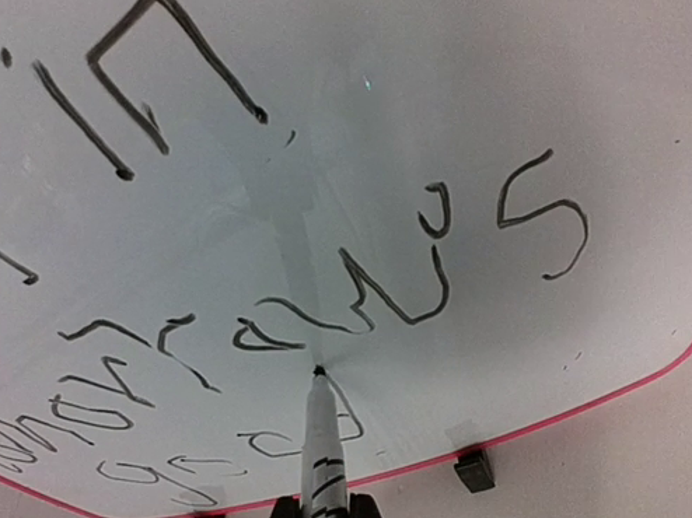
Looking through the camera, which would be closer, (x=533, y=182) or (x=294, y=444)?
(x=533, y=182)

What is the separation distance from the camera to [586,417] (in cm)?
22.6

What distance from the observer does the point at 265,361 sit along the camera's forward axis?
0.14m

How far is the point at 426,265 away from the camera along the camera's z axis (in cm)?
11.6

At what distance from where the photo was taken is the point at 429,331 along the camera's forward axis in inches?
5.43

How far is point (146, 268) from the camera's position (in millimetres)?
103

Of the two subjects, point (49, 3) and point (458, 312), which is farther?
point (458, 312)

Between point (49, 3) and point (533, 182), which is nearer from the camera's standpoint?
point (49, 3)

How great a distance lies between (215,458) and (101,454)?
0.05m

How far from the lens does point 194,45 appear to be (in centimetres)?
7.0

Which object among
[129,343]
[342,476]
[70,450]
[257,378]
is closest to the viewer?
[342,476]

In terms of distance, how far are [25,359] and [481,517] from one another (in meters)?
0.22

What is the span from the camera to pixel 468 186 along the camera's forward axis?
100mm

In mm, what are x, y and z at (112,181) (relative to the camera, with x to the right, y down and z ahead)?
(-45, -15, 85)

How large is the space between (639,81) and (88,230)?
0.12 m

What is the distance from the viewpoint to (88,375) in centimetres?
13.1

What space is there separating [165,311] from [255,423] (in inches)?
2.79

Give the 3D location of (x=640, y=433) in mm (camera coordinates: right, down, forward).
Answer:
(156, 90, 211)

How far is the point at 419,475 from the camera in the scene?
0.785 ft

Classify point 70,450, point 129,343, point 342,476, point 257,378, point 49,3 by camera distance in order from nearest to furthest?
1. point 49,3
2. point 342,476
3. point 129,343
4. point 257,378
5. point 70,450

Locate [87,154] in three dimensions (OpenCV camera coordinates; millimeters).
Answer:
(-48, -20, 80)

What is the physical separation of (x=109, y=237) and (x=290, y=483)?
0.566 ft
